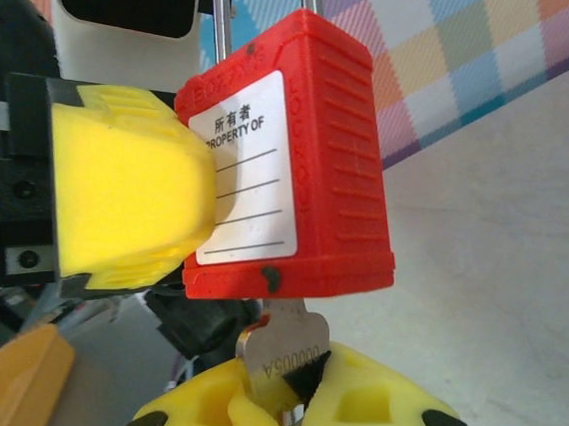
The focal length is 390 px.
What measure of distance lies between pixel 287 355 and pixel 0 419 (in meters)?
0.759

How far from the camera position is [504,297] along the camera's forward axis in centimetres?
38.2

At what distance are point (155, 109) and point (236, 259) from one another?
43 mm

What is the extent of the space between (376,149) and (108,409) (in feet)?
1.947

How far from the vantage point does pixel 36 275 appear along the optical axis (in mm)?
128

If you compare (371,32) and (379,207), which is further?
(371,32)

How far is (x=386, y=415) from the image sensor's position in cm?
6.5

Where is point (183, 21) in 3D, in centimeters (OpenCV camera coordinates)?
(-3.4, -6.5, 13.4)

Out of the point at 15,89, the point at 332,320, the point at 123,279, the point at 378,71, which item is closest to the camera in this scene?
the point at 123,279

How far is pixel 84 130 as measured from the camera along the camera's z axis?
0.074 m

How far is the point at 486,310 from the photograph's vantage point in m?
0.380

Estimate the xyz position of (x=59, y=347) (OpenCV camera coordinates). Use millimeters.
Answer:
(-364, 218, 627)

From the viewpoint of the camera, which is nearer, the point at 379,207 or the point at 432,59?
the point at 379,207

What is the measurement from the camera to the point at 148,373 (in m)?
0.549

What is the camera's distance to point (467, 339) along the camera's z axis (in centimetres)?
36.6

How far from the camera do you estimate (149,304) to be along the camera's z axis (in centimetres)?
38.4

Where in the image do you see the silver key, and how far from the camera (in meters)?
(284,352), 0.079 meters

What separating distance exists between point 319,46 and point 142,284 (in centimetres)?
6.7

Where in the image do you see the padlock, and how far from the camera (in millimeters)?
[311, 151], 60 millimeters
